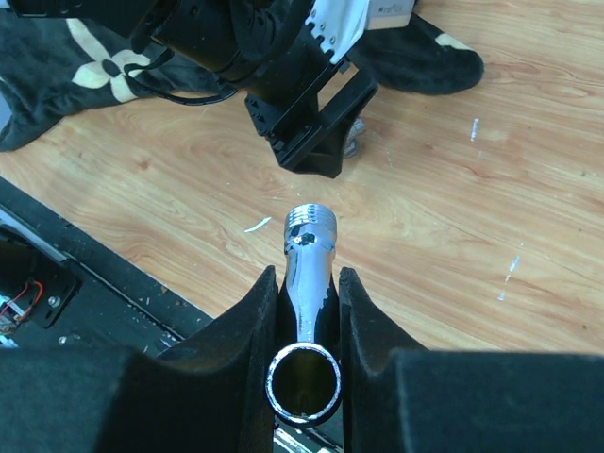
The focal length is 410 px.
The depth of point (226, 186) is 49 cm.
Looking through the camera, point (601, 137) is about 35 cm away.
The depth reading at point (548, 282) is 33 cm.
